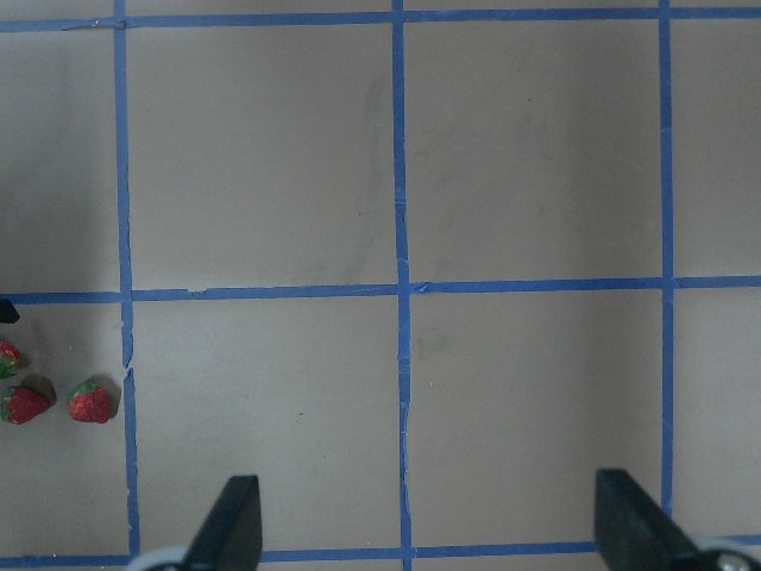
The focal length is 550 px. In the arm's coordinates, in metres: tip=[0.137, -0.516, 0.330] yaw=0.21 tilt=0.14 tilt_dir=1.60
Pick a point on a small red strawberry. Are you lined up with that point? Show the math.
Small red strawberry: at (88, 399)
Spot straight below the gripper: (391, 363)
Offset right in the picture ≈ -0.257 m
Offset up in the picture ≈ -0.022 m
Picture right, in the arm's axes = (cos(yaw), sin(yaw)) = (cos(0.21), sin(0.21)) = (0.978, 0.208)
Picture up, in the arm's axes = (-sin(yaw), cos(yaw)) = (-0.208, 0.978)
Move = offset right × picture right + offset up × picture up = -0.257 × (0.978, 0.208) + (-0.022) × (-0.208, 0.978) = (-0.247, -0.075) m
Target = tip + move = (0.137, -0.516) + (-0.247, -0.075) = (-0.110, -0.591) m
Distance to move = √((-0.247)² + (-0.075)²) = 0.258 m
Lined up (within 0.02 m)? 0.258 ≥ 0.02, so no
